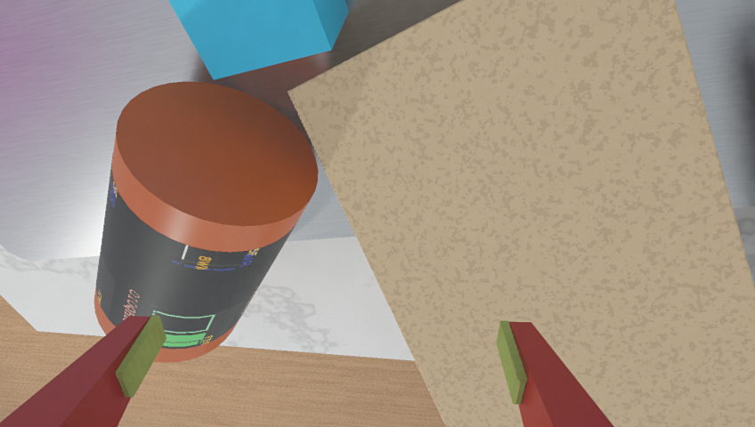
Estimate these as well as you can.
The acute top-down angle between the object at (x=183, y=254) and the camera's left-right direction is 62°.
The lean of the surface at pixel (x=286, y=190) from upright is 0°.
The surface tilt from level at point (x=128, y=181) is 36°.
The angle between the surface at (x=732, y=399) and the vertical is 66°.
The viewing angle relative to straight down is 44°.
